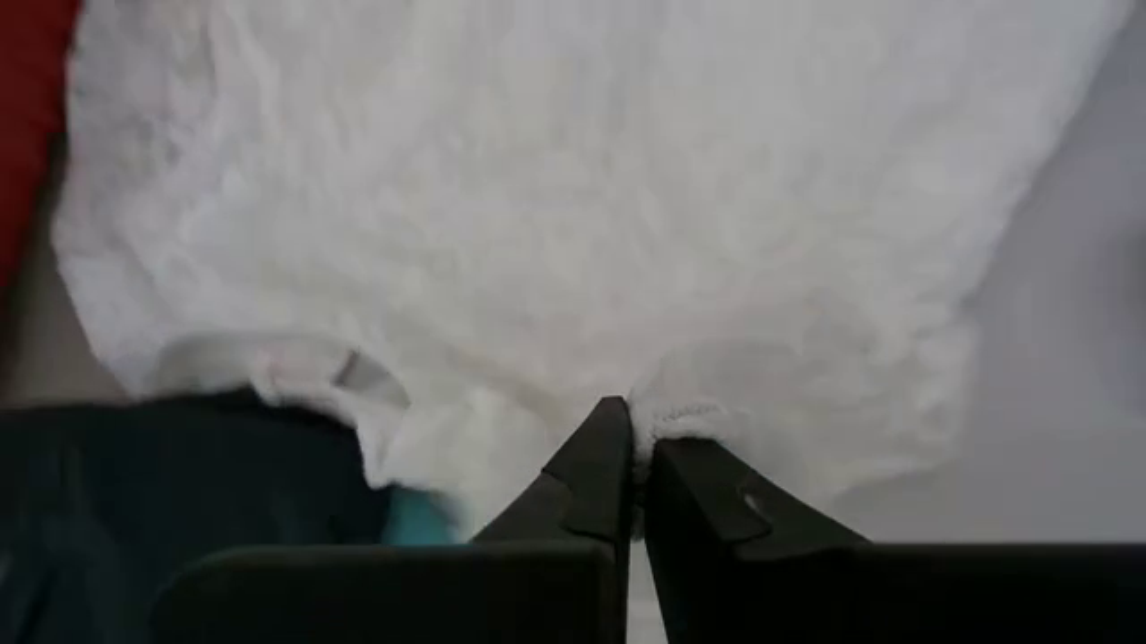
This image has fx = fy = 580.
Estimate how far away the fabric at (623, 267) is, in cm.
32.9
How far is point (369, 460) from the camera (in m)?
0.272
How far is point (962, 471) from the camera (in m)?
0.258
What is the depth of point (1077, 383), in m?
0.256
